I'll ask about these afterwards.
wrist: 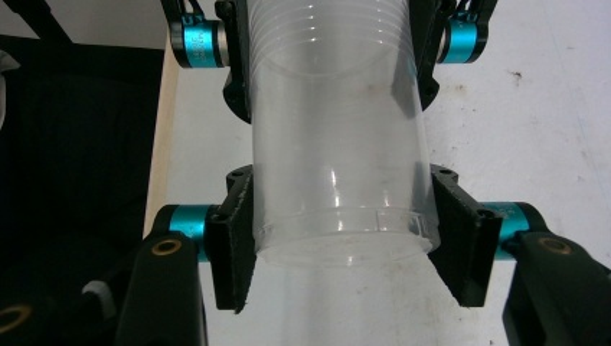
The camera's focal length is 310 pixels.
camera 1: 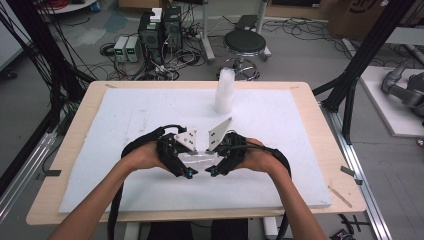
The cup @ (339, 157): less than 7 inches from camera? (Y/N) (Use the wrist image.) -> Y.
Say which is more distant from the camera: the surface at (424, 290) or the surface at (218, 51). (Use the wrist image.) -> The surface at (424, 290).
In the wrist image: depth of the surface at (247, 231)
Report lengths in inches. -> 3.3 inches.
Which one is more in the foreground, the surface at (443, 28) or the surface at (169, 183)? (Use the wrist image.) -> The surface at (443, 28).
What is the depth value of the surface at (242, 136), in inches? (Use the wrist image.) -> 8.5 inches.
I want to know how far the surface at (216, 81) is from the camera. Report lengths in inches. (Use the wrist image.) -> 9.0 inches.
